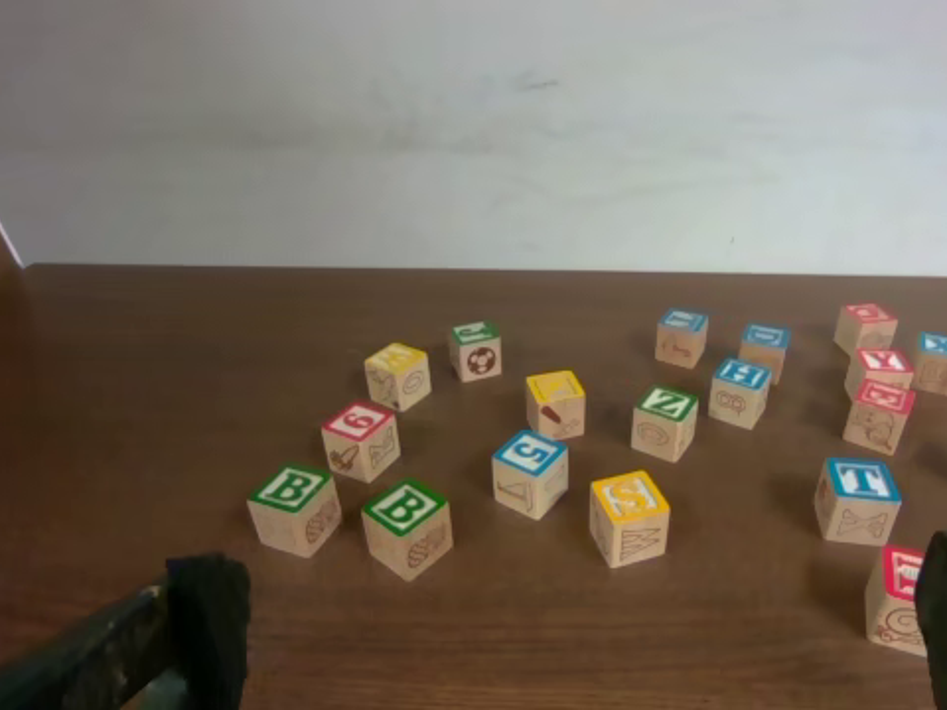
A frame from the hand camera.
**Question:** What width must the gripper clear to close on the block at 407,515? Write numbers in words.
**Answer:** five centimetres

**Question:** What width must the gripper clear to close on the cube at 296,513? Write numbers in words.
**Answer:** five centimetres

**Question:** Could you work out the distance between the cube at 296,513 and the block at 407,515? Write numbers in words.
**Answer:** five centimetres

